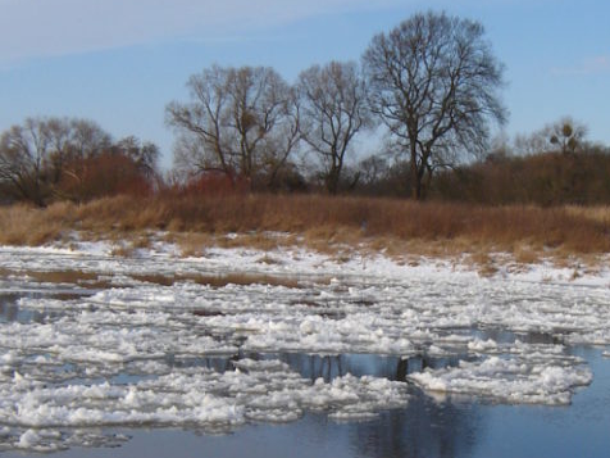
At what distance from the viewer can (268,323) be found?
1163 centimetres

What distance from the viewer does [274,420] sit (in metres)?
7.13

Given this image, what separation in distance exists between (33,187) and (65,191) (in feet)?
59.0

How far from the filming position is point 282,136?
167 feet

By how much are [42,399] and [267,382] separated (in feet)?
6.76

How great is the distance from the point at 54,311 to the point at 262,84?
3916 cm

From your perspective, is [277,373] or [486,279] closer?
[277,373]

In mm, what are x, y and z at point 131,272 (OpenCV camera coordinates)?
(-4104, 1033, 20856)

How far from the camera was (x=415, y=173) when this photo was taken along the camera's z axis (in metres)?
44.4

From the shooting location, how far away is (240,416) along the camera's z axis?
7102 mm

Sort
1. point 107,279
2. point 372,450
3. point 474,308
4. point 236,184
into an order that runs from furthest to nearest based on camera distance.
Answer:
1. point 236,184
2. point 107,279
3. point 474,308
4. point 372,450

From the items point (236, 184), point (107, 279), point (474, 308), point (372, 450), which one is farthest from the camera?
point (236, 184)

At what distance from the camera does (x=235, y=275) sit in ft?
69.1

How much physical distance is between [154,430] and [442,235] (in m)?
20.9

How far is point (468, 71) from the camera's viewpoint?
4455 centimetres

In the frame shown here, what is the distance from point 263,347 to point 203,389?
235cm

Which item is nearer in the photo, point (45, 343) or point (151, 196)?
point (45, 343)

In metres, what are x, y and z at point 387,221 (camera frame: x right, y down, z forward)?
(2.72, -0.25, 28.42)

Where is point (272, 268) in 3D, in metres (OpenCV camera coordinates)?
(-0.86, 1.05, 23.06)

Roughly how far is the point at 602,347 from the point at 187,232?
18903mm

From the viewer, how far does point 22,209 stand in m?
31.8

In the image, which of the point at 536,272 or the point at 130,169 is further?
the point at 130,169

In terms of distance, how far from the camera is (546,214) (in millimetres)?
26570
